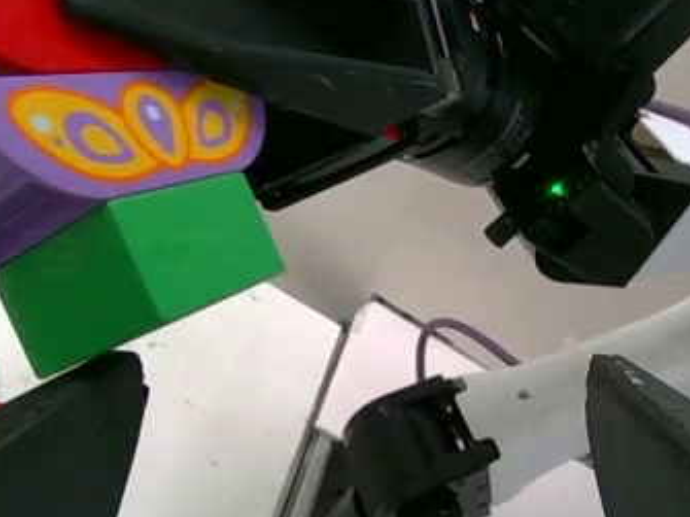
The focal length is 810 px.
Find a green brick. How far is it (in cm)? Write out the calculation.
Position in the image: (153, 256)
Endpoints: (10, 320), (258, 209)
Apparent size = sqrt((258 - 10)^2 + (320 - 209)^2) = 272 px
Real size ≈ 4.3 cm
Depth = focal length * real size / apparent size = 810 * 4.3 / 272 = 12.8 cm
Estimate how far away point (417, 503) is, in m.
0.433
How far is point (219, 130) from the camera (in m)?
0.136
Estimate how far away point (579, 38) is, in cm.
25.2
